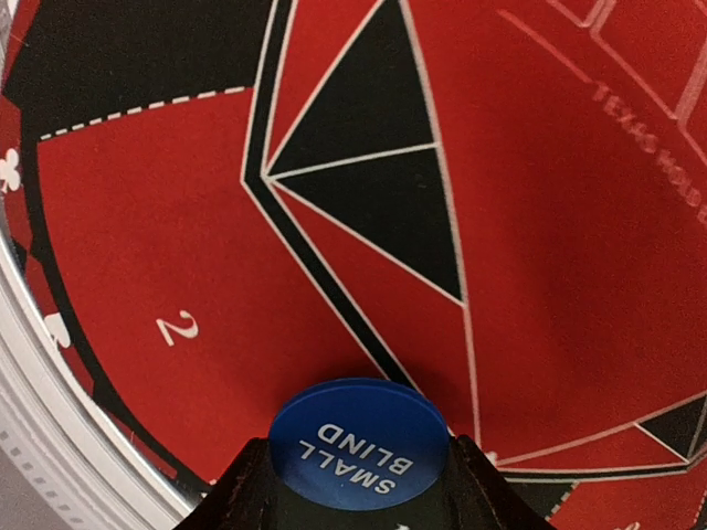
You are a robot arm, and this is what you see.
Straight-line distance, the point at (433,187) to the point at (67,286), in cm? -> Roughly 11.8 centimeters.
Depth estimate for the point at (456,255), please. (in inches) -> About 3.5 inches.
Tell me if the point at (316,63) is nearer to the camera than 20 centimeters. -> yes
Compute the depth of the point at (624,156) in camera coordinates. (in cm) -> Maybe 7.9 centimeters.
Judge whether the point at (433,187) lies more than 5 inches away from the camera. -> no
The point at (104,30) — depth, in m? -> About 0.078 meters from the camera.
